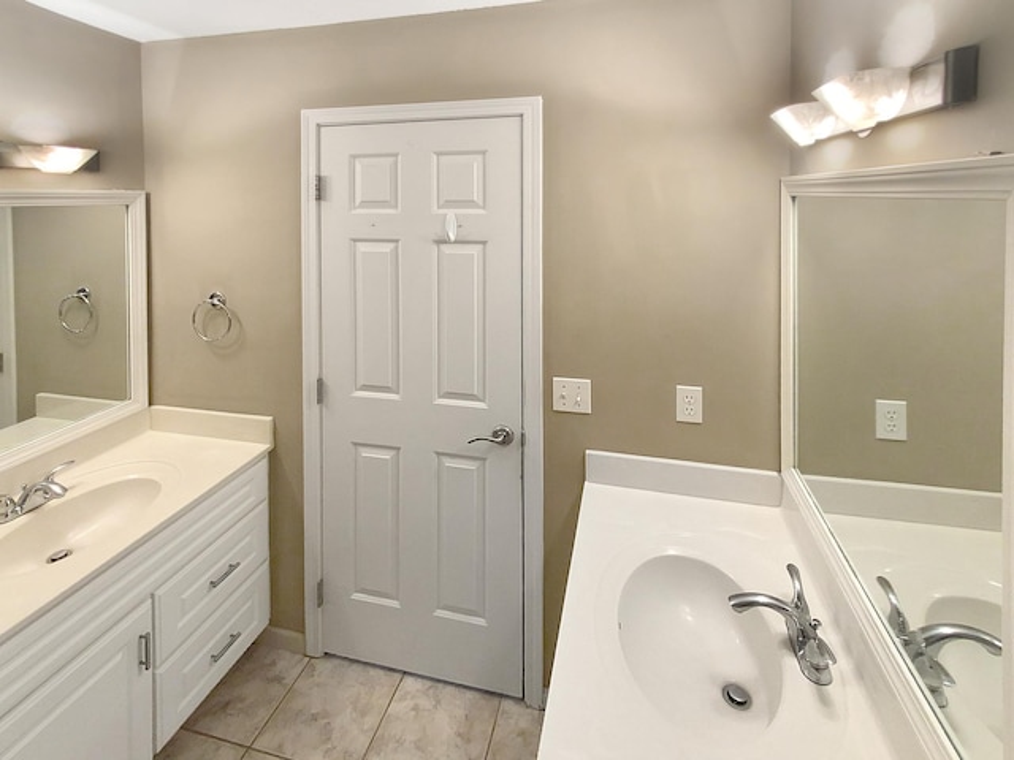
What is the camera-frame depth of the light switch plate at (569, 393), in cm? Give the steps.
Opposite edges: (552, 395), (591, 395)
Real size across the line of sight ~ 13.1 cm
Size in the image = 591 - 552 = 39 px
Focal length ~ 560 px
Depth = focal length * real size / size in the image = 560 * 13.1 / 39 = 188.1 cm
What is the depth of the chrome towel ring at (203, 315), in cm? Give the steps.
Opposite edges: (213, 291), (213, 343)
Real size across the line of sight ~ 20.2 cm
Size in the image = 343 - 291 = 52 px
Depth = focal length * real size / size in the image = 560 * 20.2 / 52 = 217.5 cm
